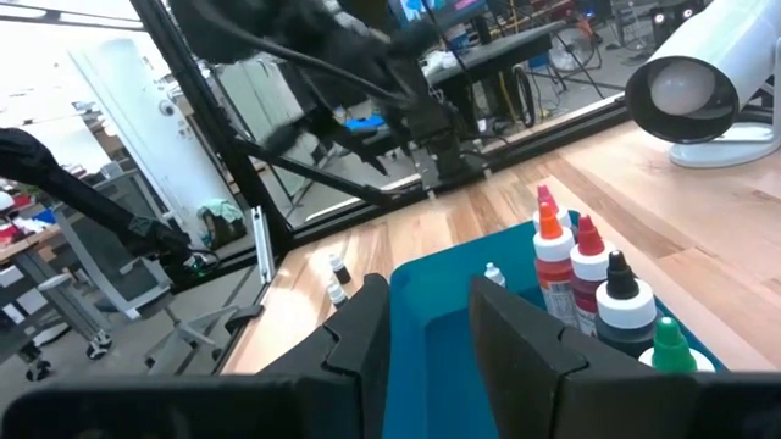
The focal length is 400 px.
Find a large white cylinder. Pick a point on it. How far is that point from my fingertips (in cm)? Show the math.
Where the fingertips would meet: at (430, 288), depth ~ 10.9 cm
Large white cylinder: at (169, 154), depth ~ 386.5 cm
Forward = object depth - fingertip depth = 386.5 - 10.9 = 375.6 cm
Right of the fingertips ~ -220.4 cm
Down from the fingertips ~ -67.9 cm
Distance = sqrt(forward**2 + right**2 + down**2) = sqrt(375.6**2 + (-220.4)**2 + (-67.9)**2) = 440.8 cm
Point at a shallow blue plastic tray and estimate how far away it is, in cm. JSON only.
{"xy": [437, 407], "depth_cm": 31.7}
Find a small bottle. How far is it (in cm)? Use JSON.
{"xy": [671, 357], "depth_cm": 15.7}
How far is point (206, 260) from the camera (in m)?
0.865
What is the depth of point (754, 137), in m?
0.445
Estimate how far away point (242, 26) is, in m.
0.256
